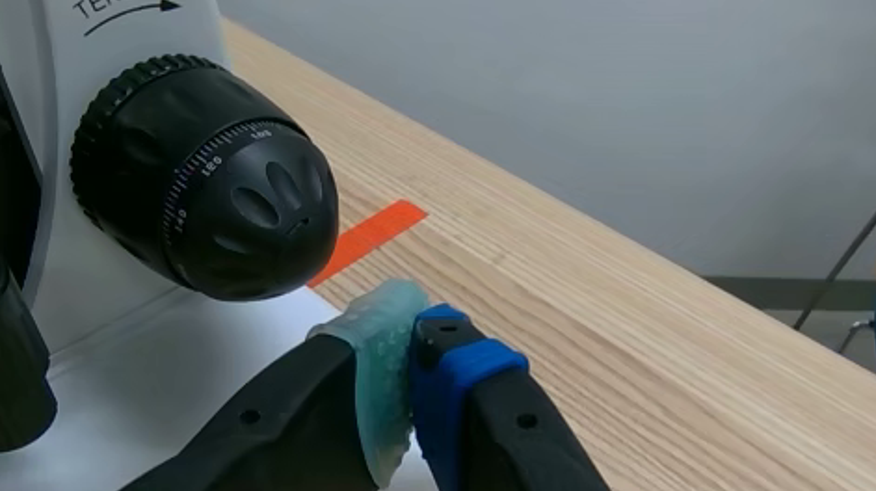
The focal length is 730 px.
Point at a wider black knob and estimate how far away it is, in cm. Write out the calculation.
Location: (194, 170)
Opposite edges: (97, 99), (320, 266)
Apparent size = √((320 - 97)² + (266 - 99)²) = 279 px
Actual size ≈ 6.9 cm
Depth = focal length × actual size / apparent size = 730 × 6.9 / 279 = 18.1 cm
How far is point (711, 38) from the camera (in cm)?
105.9
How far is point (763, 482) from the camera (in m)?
0.30
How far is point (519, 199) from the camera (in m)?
0.43
